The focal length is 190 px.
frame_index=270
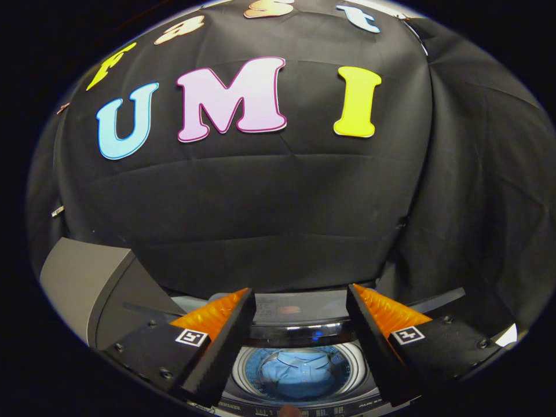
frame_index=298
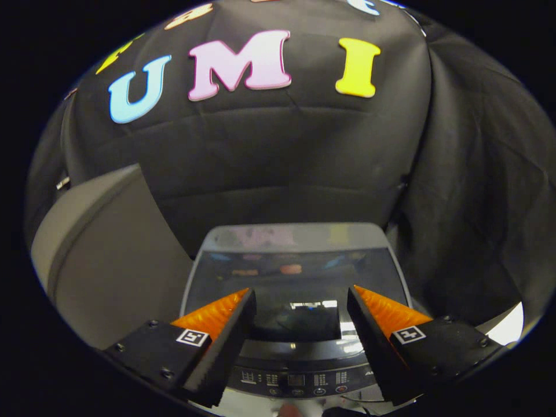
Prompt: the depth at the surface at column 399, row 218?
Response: From where the picture was taken, the surface at column 399, row 218 is about 82.3 centimeters away.

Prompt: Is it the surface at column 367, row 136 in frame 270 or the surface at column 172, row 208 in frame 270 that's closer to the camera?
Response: When the surface at column 367, row 136 in frame 270 and the surface at column 172, row 208 in frame 270 are compared by distance to the camera, the closer is the surface at column 367, row 136 in frame 270.

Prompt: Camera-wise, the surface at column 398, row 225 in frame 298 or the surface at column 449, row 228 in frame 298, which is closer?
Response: Comparing how far the surface at column 398, row 225 in frame 298 and the surface at column 449, row 228 in frame 298 are from the camera, the nearer is the surface at column 449, row 228 in frame 298.

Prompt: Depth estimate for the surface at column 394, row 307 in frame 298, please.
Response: The surface at column 394, row 307 in frame 298 is at a depth of 9.1 centimeters.

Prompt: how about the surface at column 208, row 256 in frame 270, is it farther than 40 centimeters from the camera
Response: yes

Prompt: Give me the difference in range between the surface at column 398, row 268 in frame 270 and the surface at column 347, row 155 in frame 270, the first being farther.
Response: The distance from the camera to the surface at column 398, row 268 in frame 270 exceeds that to the surface at column 347, row 155 in frame 270 by 20.0 centimeters.

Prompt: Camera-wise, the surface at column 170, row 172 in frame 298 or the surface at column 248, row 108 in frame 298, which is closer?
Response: From the camera's viewpoint, the closer of the surface at column 170, row 172 in frame 298 and the surface at column 248, row 108 in frame 298 is the surface at column 248, row 108 in frame 298.

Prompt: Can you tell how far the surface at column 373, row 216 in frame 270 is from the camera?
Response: The distance from the camera to the surface at column 373, row 216 in frame 270 is 69.6 centimeters.

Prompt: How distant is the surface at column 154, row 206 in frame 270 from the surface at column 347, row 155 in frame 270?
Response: The real-world distance between the surface at column 347, row 155 in frame 270 and the surface at column 154, row 206 in frame 270 is approximately 74.1 centimeters.

